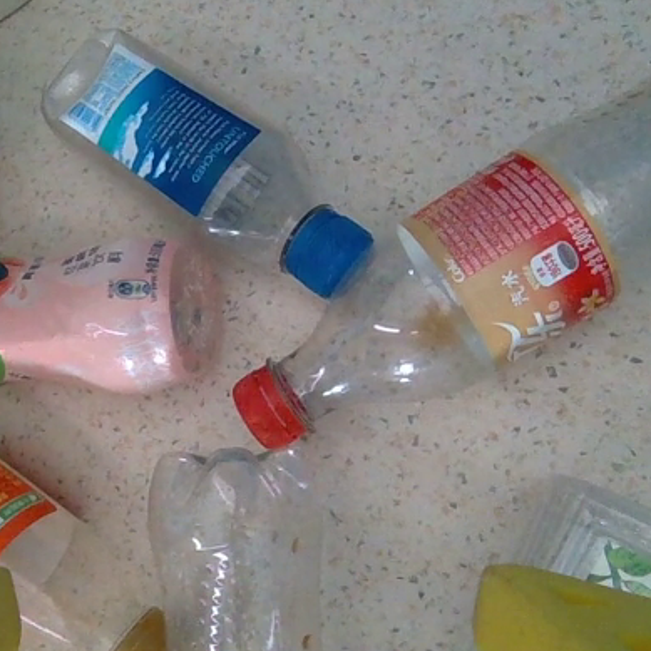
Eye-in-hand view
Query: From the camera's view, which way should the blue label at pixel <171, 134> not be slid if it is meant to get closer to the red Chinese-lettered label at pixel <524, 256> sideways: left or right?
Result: Left
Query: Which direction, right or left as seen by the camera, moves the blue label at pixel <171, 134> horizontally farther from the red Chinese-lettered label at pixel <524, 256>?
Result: Left
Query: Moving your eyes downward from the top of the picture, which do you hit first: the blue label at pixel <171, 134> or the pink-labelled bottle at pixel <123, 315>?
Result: The blue label
